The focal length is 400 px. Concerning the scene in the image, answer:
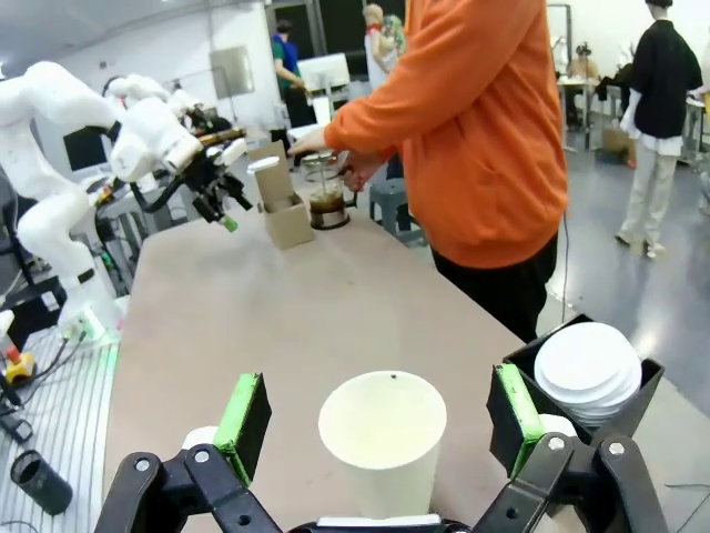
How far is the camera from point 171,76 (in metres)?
5.346

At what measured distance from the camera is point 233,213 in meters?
1.173

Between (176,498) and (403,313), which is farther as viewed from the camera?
(403,313)

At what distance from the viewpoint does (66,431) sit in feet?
2.185

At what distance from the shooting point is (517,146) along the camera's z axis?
611 millimetres

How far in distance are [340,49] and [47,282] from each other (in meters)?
5.861

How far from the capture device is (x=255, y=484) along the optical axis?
0.404m

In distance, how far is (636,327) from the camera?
67.57 inches

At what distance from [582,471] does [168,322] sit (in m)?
0.760

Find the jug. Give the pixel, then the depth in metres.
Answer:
(324,200), 0.952 metres

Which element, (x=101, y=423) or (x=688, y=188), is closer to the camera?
(x=101, y=423)

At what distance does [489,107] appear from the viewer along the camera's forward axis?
23.65 inches

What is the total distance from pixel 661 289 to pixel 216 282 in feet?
7.792

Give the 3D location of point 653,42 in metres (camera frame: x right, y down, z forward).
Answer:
(1.687, -1.313, 1.541)

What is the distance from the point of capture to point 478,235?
2.309 feet

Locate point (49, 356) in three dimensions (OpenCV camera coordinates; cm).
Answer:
(-85.8, 22.8, 89.2)

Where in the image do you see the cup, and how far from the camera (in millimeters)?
(383, 439), 269 millimeters

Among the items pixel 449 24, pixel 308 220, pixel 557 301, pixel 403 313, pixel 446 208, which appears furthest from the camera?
pixel 557 301

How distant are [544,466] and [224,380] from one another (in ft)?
1.788
